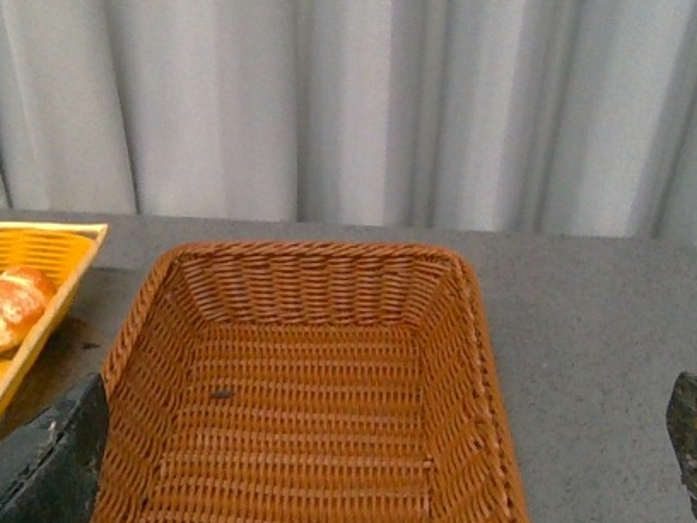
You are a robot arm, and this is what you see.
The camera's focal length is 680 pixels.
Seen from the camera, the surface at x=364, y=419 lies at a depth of 46 cm.
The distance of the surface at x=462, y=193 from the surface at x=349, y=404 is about 33 cm.
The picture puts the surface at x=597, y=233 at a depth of 73 cm.
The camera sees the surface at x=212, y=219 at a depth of 72 cm.
